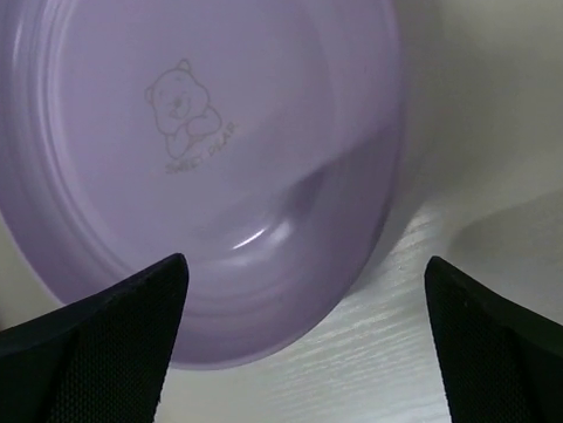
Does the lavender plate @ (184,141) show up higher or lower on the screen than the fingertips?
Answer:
Higher.
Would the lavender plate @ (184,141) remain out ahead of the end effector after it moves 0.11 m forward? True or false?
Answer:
False.
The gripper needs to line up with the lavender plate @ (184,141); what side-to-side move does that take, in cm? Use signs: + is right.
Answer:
-5.2
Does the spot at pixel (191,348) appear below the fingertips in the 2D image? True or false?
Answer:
True.
